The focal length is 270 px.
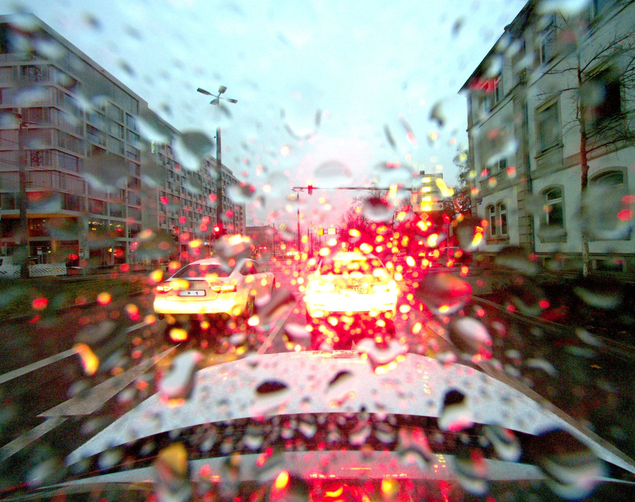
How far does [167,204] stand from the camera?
64.4 meters

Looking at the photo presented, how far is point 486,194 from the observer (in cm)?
1623

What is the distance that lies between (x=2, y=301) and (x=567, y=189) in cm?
2204

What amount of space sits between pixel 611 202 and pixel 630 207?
455 millimetres

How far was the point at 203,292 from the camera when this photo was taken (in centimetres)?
530

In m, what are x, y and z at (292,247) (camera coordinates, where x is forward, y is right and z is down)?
(45.23, -4.02, -0.52)

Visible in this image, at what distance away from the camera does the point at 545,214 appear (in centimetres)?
1200

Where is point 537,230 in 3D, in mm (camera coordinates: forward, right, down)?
(12367, 10423, -951)

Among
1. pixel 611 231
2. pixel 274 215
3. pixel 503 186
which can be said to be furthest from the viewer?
pixel 274 215

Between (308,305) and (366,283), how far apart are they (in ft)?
3.74

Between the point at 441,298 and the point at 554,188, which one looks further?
the point at 554,188

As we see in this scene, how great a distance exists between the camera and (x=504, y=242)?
48.2 feet

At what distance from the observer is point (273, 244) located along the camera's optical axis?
4920 centimetres

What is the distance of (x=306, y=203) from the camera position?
68618 mm

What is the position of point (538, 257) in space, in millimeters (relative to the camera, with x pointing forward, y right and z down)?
(12374, 10454, 325)

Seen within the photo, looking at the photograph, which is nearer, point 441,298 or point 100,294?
point 441,298

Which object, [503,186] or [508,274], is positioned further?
[503,186]

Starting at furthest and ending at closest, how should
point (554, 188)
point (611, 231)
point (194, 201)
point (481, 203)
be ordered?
point (194, 201) → point (481, 203) → point (554, 188) → point (611, 231)

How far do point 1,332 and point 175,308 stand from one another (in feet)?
13.1

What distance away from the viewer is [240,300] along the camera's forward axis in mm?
5565

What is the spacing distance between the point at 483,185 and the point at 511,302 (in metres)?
12.4

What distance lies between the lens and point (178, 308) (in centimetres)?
522

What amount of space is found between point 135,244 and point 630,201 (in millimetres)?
68025
